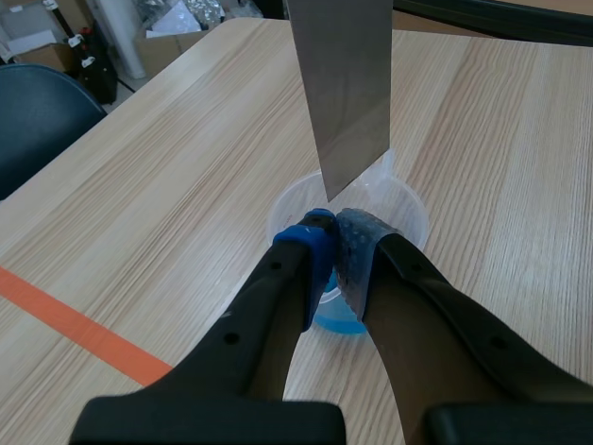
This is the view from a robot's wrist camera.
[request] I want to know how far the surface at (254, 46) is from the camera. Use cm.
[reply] ~57.8 cm
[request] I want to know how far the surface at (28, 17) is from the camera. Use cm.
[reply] ~181.8 cm
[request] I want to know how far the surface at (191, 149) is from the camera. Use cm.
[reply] ~42.8 cm
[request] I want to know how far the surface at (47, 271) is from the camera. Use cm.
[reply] ~33.9 cm
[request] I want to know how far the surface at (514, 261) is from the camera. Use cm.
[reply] ~28.3 cm
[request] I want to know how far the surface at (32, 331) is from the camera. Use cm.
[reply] ~30.0 cm
